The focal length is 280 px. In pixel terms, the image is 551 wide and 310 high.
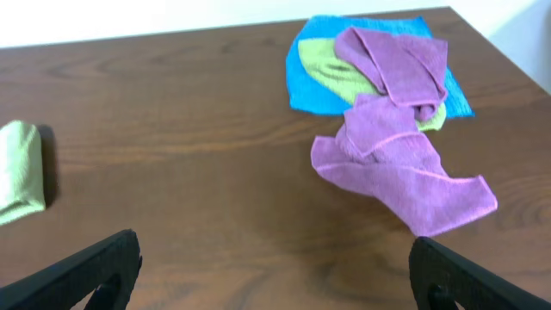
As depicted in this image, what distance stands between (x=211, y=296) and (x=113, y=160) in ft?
0.810

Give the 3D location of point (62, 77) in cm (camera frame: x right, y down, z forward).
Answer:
(-40.1, -14.6, 52.7)

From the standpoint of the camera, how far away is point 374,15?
2.128 feet

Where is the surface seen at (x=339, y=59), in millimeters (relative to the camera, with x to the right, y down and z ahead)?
(115, -162, 480)

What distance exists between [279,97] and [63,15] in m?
0.495

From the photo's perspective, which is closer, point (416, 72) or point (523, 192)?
point (523, 192)

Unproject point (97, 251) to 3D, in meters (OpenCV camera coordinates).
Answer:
(-0.047, 0.026, 0.074)

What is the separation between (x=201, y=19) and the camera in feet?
2.039

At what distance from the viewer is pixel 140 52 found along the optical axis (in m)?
0.571

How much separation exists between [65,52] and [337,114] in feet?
1.863

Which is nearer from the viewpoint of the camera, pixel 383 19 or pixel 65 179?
pixel 65 179

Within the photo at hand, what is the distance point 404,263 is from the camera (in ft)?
1.034

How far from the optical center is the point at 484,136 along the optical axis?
42.5cm

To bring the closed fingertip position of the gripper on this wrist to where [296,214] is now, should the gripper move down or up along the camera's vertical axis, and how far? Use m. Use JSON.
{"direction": "down", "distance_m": 0.042}

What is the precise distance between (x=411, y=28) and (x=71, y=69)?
2.309 feet

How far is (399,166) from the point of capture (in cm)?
34.7

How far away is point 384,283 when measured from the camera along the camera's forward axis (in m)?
0.303

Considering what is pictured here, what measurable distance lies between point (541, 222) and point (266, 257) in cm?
34.0

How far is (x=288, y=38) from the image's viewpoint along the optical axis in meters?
0.595

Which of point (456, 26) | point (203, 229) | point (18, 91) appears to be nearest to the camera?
point (203, 229)

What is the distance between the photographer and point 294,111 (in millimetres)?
462

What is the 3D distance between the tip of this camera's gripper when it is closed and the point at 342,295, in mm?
245

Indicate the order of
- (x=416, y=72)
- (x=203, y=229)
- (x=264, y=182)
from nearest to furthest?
(x=203, y=229), (x=264, y=182), (x=416, y=72)

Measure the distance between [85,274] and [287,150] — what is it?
35.3 cm

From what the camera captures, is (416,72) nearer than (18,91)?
Yes

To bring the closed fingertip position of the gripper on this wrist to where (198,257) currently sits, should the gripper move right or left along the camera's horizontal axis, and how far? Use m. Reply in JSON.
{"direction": "left", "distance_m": 0.086}

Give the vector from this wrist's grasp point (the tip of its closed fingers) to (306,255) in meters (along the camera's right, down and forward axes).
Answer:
(0.038, 0.083, 0.228)
